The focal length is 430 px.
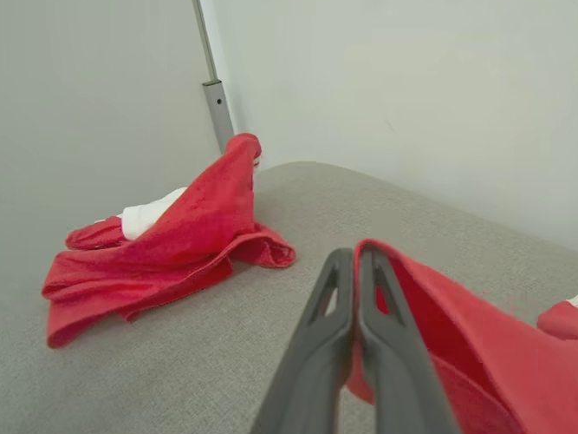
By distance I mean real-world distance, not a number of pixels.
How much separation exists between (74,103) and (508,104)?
0.796 m

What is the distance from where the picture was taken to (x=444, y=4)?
51.8cm

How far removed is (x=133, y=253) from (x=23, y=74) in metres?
0.633

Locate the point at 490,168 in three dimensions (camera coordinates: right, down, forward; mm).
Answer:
(277, -67, 552)

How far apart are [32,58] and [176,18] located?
278 mm

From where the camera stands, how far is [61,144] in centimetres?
90.9

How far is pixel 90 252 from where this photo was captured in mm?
410

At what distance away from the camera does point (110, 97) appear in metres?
0.925

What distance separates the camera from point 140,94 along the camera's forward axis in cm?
95.2

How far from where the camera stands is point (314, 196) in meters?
0.508

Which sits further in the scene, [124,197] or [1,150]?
[124,197]

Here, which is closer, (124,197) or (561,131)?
(561,131)

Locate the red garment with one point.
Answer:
(554, 391)

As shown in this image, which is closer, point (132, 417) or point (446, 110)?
point (132, 417)

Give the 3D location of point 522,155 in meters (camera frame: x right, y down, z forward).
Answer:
(0.299, -0.079, 0.505)

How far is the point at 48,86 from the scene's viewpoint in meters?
0.862

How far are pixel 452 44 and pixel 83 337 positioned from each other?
1.706ft

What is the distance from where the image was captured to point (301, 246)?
0.410 m
